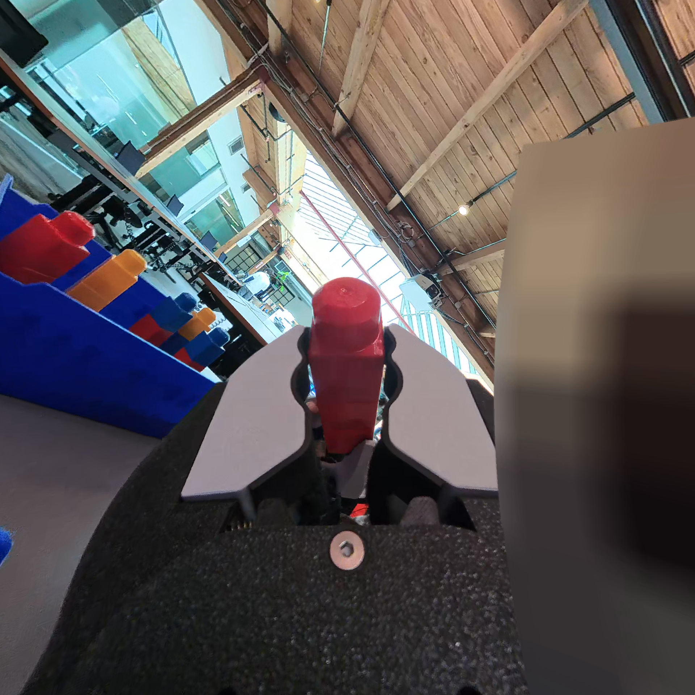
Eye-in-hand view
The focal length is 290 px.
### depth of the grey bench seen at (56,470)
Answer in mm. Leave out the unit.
229

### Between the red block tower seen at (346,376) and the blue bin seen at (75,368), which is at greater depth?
blue bin

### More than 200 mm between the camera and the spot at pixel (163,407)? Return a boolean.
True

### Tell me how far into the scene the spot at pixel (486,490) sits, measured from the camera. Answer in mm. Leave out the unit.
63

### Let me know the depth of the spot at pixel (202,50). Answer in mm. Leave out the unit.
4485

